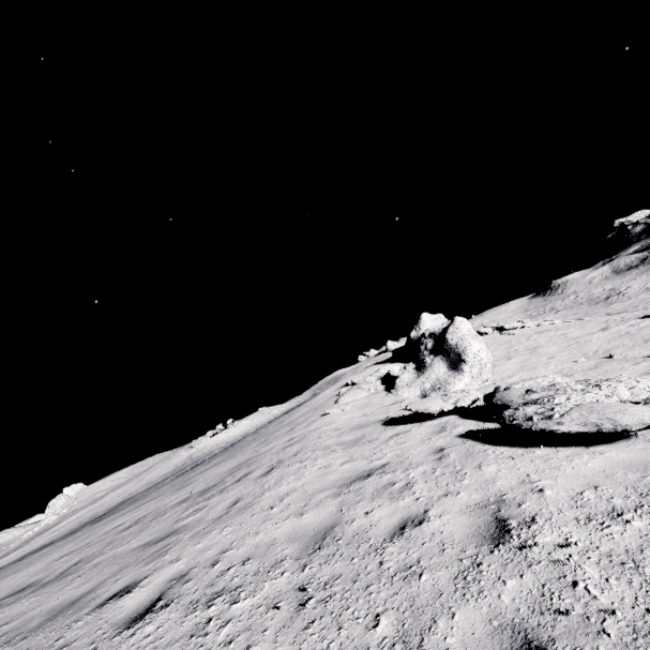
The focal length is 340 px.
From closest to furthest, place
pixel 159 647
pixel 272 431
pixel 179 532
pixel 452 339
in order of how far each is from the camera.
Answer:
1. pixel 159 647
2. pixel 179 532
3. pixel 452 339
4. pixel 272 431

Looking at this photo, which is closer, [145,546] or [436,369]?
[145,546]

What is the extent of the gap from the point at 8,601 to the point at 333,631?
8.13m

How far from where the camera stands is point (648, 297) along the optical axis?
37.5m

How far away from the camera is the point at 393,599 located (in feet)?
9.75

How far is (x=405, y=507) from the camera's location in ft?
14.9

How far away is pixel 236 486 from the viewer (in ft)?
26.9

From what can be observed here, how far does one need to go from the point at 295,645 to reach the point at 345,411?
9670 mm

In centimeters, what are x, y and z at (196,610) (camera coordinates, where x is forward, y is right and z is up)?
(375, -138, -309)

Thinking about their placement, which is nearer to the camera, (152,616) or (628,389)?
(152,616)

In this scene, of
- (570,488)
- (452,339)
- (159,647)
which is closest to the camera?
(159,647)

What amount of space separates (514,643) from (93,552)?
30.5 feet

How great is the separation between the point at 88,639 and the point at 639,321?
20546mm

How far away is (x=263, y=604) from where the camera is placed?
3.53m

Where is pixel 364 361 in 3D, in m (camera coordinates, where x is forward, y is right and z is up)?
(77.92, 9.01, -8.46)

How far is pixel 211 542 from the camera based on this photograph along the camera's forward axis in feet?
17.6

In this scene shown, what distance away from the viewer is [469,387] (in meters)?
11.5

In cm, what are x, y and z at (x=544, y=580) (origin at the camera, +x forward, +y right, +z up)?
(261, 165, -193)

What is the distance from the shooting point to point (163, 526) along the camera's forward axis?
297 inches

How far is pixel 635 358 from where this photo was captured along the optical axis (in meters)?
10.8

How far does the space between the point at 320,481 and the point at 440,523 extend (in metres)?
2.92

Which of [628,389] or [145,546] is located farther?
[145,546]

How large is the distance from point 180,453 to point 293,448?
4185 centimetres
